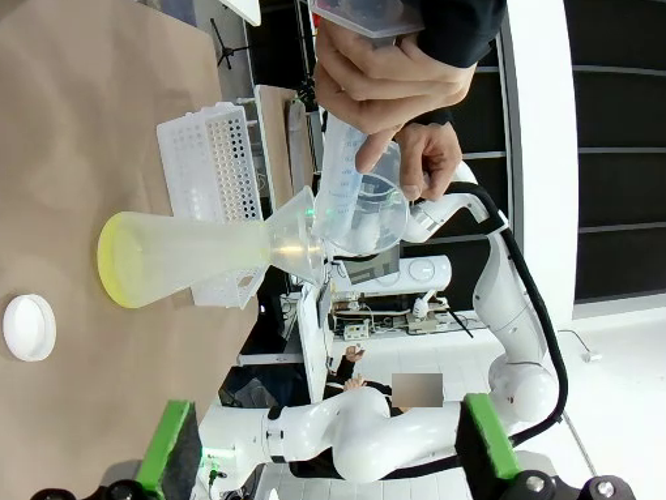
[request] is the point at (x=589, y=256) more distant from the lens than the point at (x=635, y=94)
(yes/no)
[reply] Yes.
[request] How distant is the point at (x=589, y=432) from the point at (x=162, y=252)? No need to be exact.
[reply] 3.8 m.
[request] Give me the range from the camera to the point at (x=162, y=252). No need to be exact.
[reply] 0.4 m.
